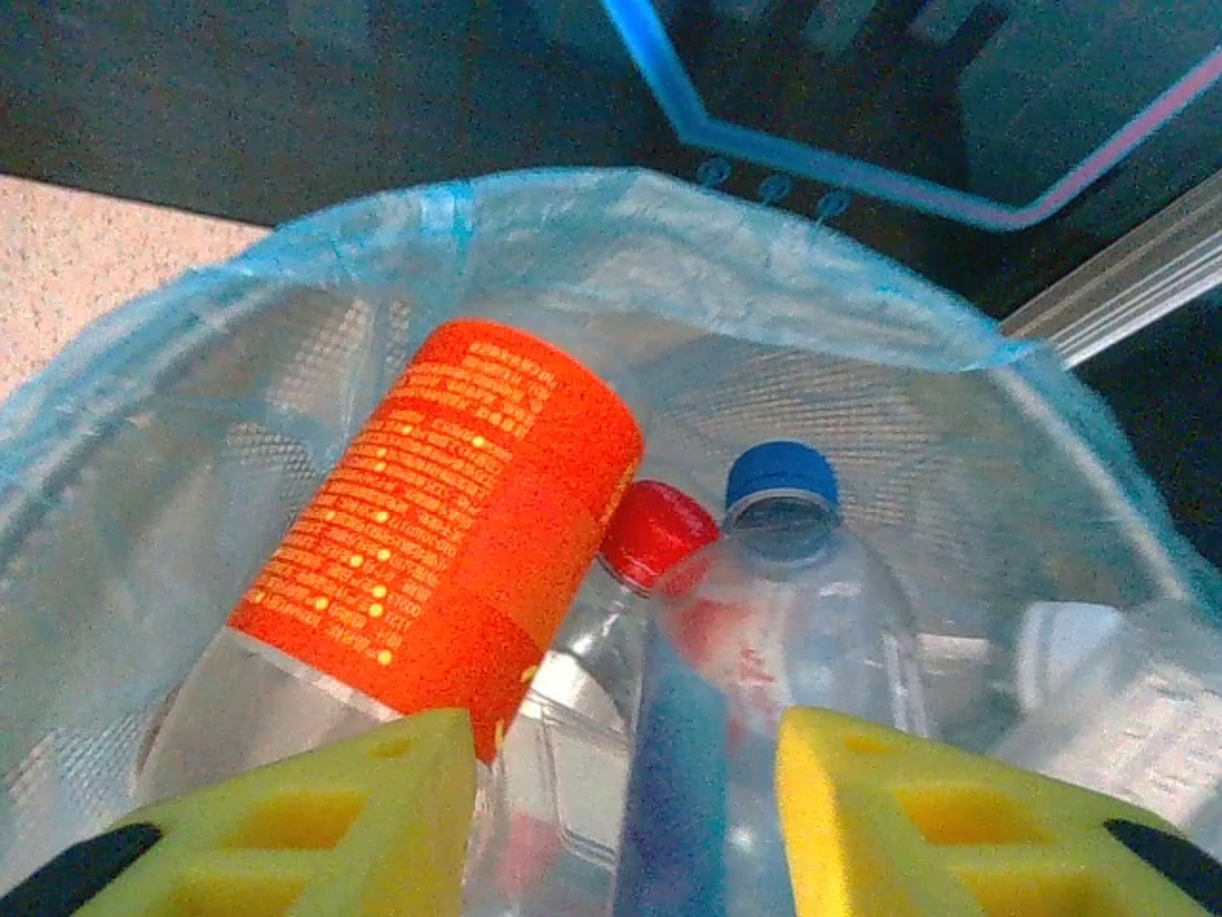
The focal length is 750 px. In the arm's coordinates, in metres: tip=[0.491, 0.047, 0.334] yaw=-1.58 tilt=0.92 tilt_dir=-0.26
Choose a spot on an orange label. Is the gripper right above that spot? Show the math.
Orange label: at (422, 583)
Going straight down, the gripper lands at: (571, 755)
Error right in the image ≈ -0.025 m
Error up in the image ≈ 0.027 m
Image right, in the arm's axes = (cos(yaw), sin(yaw)) = (cos(-1.58), sin(-1.58)) = (-0.009, -1.000)
Image up, in the arm's axes = (-sin(yaw), cos(yaw)) = (1.000, -0.009)
Move = error right × image right + error up × image up = -0.025 × (-0.009, -1.000) + 0.027 × (1.000, -0.009) = (0.027, 0.025) m
New position = tip + move = (0.491, 0.047) + (0.027, 0.025) = (0.518, 0.072) m
Length of the move = √(0.027² + 0.025²) = 0.037 m
Lined up (within 0.02 m)? 0.037 ≥ 0.02, so no
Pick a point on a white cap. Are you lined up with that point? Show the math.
White cap: at (1058, 631)
Going straight down, the gripper lands at: (571, 755)
Error right in the image ≈ 0.138 m
Error up in the image ≈ 0.032 m
Image right, in the arm's axes = (cos(yaw), sin(yaw)) = (cos(-1.58), sin(-1.58)) = (-0.009, -1.000)
Image up, in the arm's axes = (-sin(yaw), cos(yaw)) = (1.000, -0.009)
Move = error right × image right + error up × image up = 0.138 × (-0.009, -1.000) + 0.032 × (1.000, -0.009) = (0.031, -0.138) m
New position = tip + move = (0.491, 0.047) + (0.031, -0.138) = (0.522, -0.091) m
Length of the move = √(0.031² + (-0.138)²) = 0.141 m
Lined up (within 0.02 m)? 0.141 ≥ 0.02, so no
